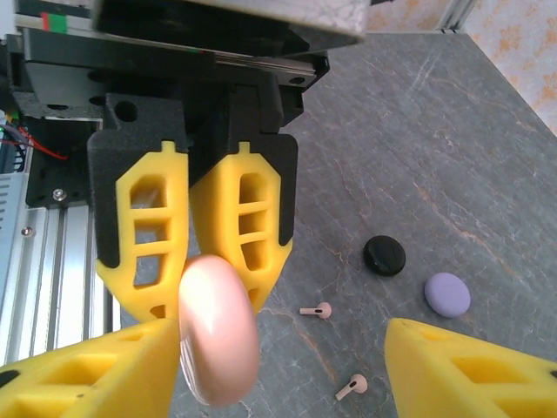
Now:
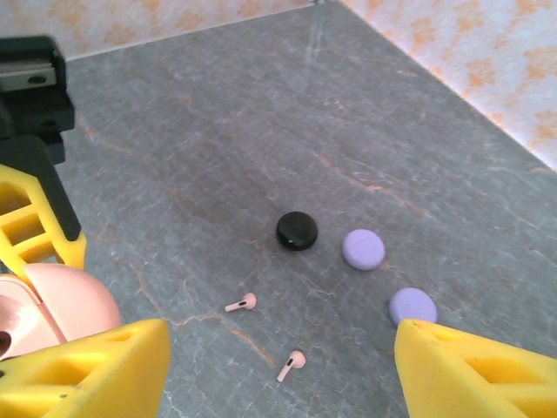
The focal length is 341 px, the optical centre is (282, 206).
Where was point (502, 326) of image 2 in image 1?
out of view
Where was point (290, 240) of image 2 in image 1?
[375, 263]
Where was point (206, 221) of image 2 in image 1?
[297, 220]
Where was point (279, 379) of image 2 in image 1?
[338, 397]
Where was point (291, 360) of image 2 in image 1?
[354, 382]
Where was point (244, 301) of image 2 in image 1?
[320, 309]
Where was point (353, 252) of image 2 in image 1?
[436, 294]
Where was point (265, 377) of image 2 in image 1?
[323, 390]
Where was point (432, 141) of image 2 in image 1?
[540, 204]
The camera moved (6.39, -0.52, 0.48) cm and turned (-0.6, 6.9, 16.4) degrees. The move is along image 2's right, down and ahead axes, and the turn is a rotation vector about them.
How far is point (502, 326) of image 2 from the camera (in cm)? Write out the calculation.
Match in image 1: out of view, so can't triangulate
Depth by eye ≈ 37.2 cm
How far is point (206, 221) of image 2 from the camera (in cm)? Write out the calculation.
Match in image 1: (297, 220)
Lens distortion: small
Corrected for the turn = (297, 220) rotated by (0.6, -6.9, -16.4) degrees = (259, 218)
Parallax in x = 259 − 206 = 53 px
Pixels from centre = 259 − 282 = -23 px
Depth = (focal length × move right − pixels from centre × move ahead) / parallax = (341 × 6.39 − (-23) × 0.48) / 53 = (2178.99 − (-11.04)) / 53 = 2190.03 / 53 = 41.3 cm
